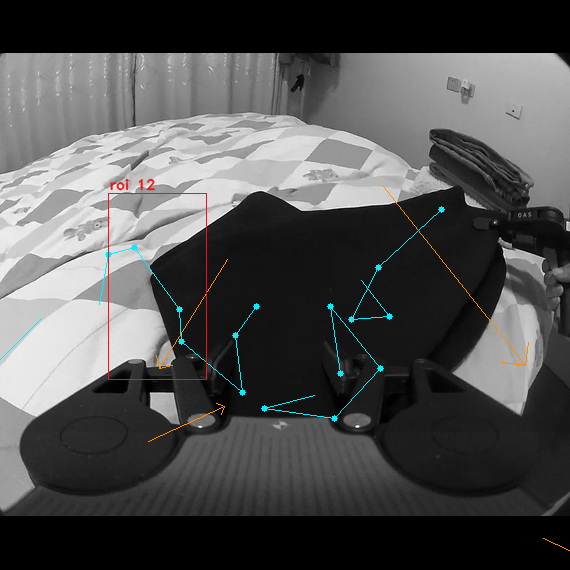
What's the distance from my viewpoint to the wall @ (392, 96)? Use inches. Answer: 53.3
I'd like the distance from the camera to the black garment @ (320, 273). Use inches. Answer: 8.8
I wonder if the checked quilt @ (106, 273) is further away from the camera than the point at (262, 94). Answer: no
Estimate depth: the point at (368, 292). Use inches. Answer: 8.2
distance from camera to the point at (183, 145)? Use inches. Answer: 26.6
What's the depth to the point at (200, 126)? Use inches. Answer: 36.4
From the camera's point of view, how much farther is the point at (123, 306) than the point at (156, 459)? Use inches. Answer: 6.6
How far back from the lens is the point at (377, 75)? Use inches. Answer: 53.1
